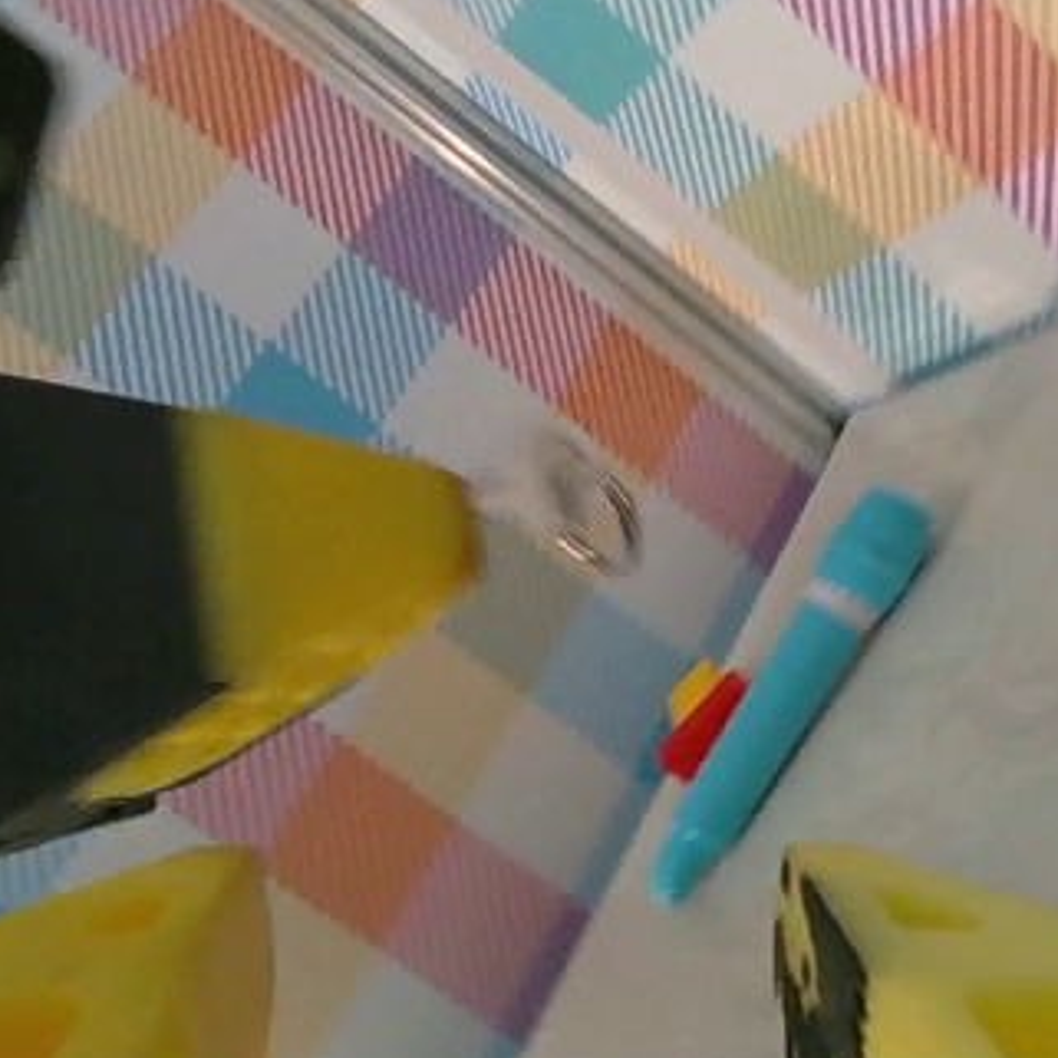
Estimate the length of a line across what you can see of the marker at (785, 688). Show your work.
Real size ≈ 23.2 cm
Endpoints: (653, 886), (912, 500)
Apparent size = √((912 − 653)² + (886 − 500)²) = 465 px
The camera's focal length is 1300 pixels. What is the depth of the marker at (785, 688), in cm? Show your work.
Depth = focal length × real size / apparent size = 1300 × 23.2 / 465 = 64.9 cm
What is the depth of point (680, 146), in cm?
81.6
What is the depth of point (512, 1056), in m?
0.759
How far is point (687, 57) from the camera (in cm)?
75.4
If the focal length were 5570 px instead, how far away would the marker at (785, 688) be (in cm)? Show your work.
Depth = focal length × real size / apparent size = 5570 × 23.2 / 465 = 277.9 cm
